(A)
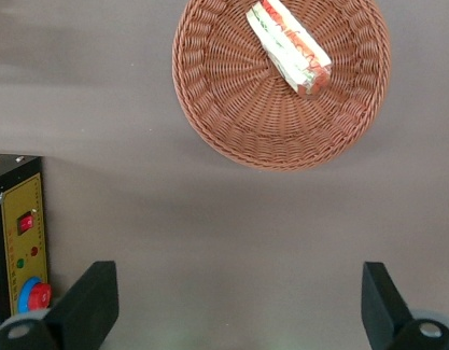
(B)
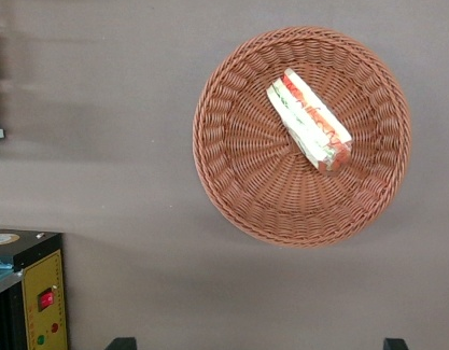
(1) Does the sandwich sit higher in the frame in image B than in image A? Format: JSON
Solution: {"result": "no"}
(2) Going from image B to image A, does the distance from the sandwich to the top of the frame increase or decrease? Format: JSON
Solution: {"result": "decrease"}
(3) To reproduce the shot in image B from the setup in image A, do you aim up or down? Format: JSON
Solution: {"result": "up"}
